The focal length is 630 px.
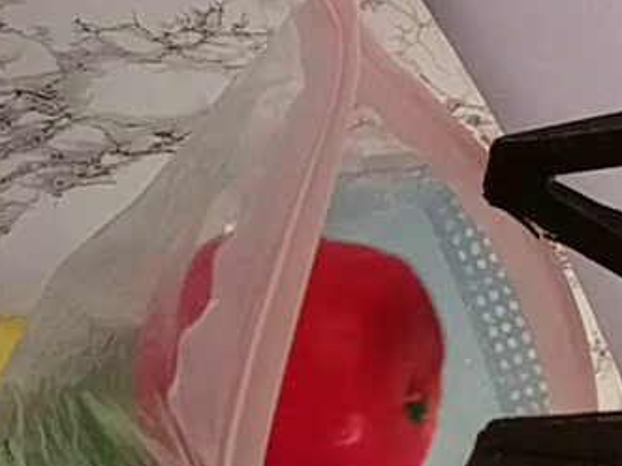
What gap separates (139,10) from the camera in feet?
1.68

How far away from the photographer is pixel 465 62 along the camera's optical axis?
793 millimetres

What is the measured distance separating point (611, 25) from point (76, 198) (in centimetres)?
58.9

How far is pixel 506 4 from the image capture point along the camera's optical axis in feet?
2.39

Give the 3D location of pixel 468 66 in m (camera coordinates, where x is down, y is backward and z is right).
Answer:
(-0.214, -0.792, 0.208)

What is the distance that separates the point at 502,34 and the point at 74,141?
0.55 metres

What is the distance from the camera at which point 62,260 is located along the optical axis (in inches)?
15.05

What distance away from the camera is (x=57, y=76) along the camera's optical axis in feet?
1.45

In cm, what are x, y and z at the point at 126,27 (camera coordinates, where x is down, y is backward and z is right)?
(-17.4, -49.8, -15.2)

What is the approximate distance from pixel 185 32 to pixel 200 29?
18 millimetres

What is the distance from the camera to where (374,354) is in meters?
0.12

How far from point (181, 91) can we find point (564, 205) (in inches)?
16.17

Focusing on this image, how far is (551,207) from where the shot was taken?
5.53 inches

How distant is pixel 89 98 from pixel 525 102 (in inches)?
20.67

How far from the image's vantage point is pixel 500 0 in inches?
28.88

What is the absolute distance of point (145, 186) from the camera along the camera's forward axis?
44.4cm

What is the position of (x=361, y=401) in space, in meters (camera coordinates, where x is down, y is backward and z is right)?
(0.032, -0.120, 0.010)
